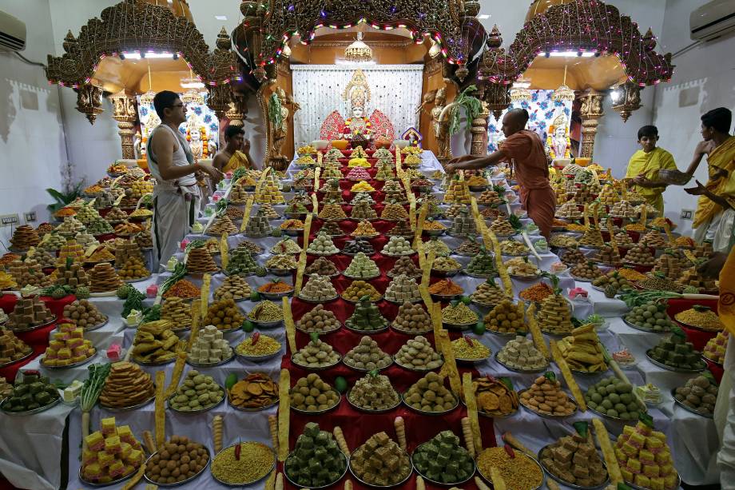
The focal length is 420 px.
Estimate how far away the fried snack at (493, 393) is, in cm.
257.2
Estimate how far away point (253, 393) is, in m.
2.627
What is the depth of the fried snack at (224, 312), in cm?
320.5
